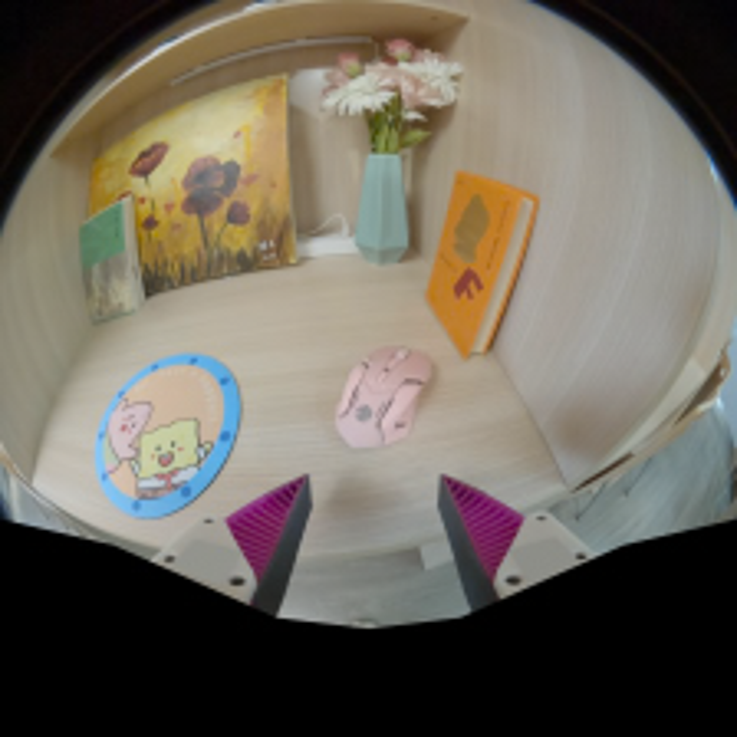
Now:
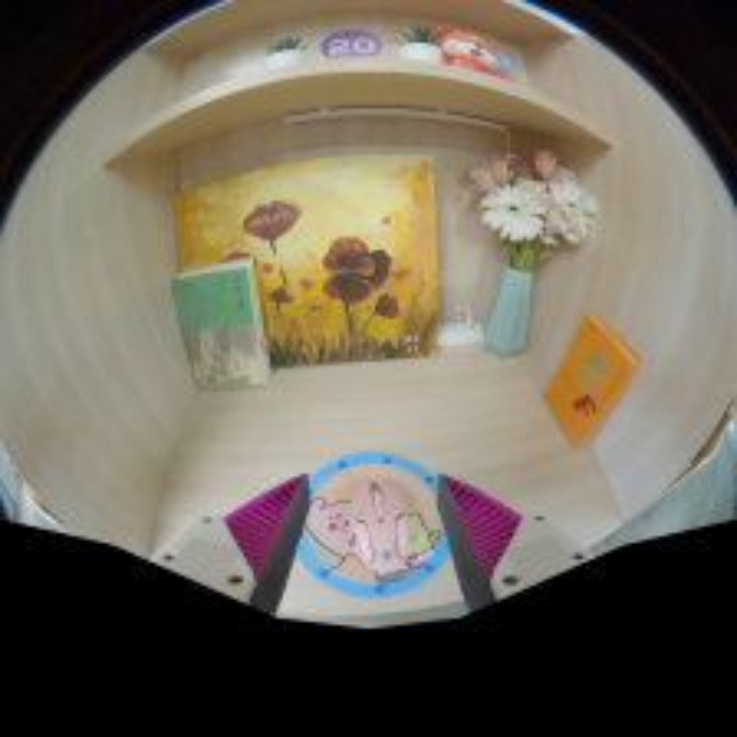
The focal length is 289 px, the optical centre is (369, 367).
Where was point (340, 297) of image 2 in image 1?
[195, 212]
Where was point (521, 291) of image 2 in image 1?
[386, 176]
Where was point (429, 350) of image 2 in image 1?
[287, 256]
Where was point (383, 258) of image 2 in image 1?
[232, 167]
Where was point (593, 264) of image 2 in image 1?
[466, 124]
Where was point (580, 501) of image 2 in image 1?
[468, 433]
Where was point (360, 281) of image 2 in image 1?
[212, 193]
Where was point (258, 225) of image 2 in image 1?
[139, 166]
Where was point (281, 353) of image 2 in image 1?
[151, 277]
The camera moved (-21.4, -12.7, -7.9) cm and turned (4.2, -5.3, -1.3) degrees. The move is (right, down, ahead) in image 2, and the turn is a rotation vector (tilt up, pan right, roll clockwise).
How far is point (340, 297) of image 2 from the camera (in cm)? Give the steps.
In image 1: (195, 212)
Lens distortion: too large to triangulate
Estimated depth ≈ 51.4 cm
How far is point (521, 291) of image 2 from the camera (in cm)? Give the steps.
In image 1: (386, 176)
Lens distortion: too large to triangulate
Estimated depth ≈ 46.9 cm
